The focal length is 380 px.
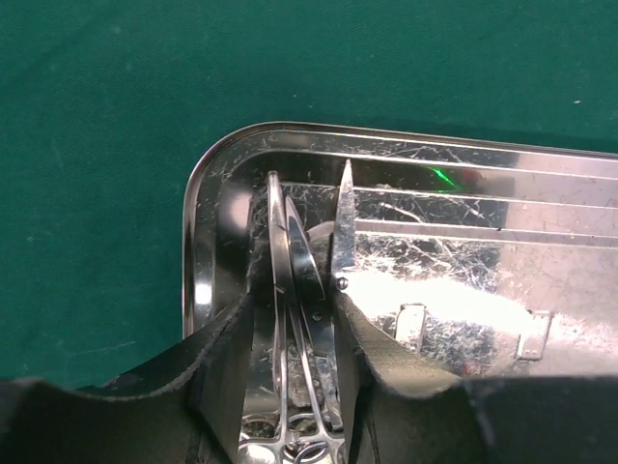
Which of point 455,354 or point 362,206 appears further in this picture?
point 455,354

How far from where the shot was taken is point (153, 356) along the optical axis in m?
0.153

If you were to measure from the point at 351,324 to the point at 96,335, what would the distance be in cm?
10.8

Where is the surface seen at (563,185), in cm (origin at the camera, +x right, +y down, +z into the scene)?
(10.2, -2.1, 15.4)

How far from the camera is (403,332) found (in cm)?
16.0

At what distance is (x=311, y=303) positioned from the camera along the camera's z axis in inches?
5.96

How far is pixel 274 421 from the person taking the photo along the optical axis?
161 millimetres

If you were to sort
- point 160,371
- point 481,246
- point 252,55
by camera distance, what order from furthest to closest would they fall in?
point 481,246 > point 252,55 > point 160,371

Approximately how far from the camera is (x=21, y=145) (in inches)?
5.15

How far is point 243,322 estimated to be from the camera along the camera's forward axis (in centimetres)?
11.9

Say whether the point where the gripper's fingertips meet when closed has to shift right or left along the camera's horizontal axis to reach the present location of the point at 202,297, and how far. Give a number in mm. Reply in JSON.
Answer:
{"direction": "left", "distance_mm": 36}

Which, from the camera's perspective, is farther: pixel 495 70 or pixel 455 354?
pixel 455 354

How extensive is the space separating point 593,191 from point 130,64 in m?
0.187

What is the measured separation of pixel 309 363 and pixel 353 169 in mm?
81

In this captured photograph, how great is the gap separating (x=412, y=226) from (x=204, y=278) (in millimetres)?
84

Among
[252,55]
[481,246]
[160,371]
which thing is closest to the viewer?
[160,371]

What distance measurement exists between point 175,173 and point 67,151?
0.125 feet

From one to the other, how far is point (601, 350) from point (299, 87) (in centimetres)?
18.2

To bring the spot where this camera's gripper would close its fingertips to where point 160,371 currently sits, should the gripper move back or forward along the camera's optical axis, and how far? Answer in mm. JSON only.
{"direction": "back", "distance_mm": 72}

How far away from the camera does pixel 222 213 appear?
14.1cm

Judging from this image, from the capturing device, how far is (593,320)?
17.1cm

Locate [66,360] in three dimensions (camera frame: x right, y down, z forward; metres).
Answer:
(-0.101, 0.050, 0.150)

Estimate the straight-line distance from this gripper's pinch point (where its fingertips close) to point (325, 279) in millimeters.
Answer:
14

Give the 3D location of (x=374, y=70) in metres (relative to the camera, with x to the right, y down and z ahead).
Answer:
(0.021, -0.060, 0.137)

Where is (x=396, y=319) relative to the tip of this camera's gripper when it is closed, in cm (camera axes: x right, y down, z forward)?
(4.2, 1.1, 1.0)

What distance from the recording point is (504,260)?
159 mm
